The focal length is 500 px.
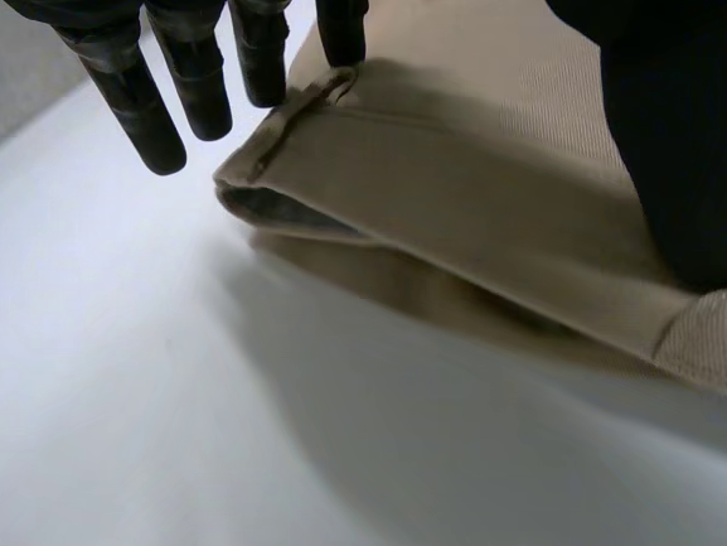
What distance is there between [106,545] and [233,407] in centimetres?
6.2

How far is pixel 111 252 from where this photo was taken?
0.272 m

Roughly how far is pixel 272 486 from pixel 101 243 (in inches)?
7.42

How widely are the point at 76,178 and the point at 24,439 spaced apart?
0.752 ft

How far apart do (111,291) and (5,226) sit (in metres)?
0.187

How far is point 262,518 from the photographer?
0.537ft

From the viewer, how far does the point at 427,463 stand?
0.166 metres

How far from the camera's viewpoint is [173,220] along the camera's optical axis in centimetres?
27.1

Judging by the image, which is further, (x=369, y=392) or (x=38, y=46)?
(x=38, y=46)

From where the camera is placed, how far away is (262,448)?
179 millimetres

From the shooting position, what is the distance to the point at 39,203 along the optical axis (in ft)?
1.202

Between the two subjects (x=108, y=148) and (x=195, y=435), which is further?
(x=108, y=148)

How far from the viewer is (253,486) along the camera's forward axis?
17.0 cm

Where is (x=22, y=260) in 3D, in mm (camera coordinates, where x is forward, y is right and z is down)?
(311, -218, -8)

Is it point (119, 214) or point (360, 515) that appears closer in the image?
point (360, 515)

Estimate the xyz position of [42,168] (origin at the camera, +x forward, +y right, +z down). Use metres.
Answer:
(0.428, -0.281, -0.091)

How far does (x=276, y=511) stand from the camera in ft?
0.538

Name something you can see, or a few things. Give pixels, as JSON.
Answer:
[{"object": "tan garment", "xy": [484, 217]}]
